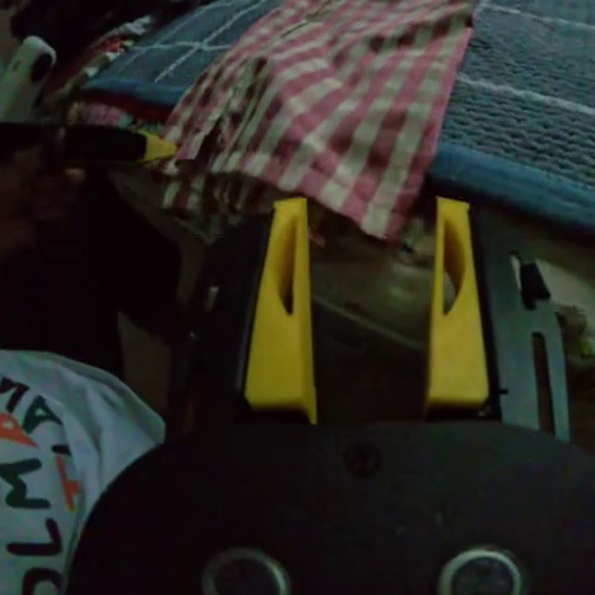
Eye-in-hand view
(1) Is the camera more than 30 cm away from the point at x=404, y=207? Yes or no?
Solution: no
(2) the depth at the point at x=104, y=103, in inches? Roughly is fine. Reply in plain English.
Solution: The distance between the lens and the point at x=104, y=103 is 18 in.
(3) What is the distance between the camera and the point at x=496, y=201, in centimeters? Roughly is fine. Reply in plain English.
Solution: The range from the camera to the point at x=496, y=201 is 16 cm.
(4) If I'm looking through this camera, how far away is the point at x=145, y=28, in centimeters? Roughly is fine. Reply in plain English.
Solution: Measured from the camera, the point at x=145, y=28 is 56 cm away.
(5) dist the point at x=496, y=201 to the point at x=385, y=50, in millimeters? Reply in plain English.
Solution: Measured point to point, the point at x=496, y=201 and the point at x=385, y=50 are 182 mm apart.
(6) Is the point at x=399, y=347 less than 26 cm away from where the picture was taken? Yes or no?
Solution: yes
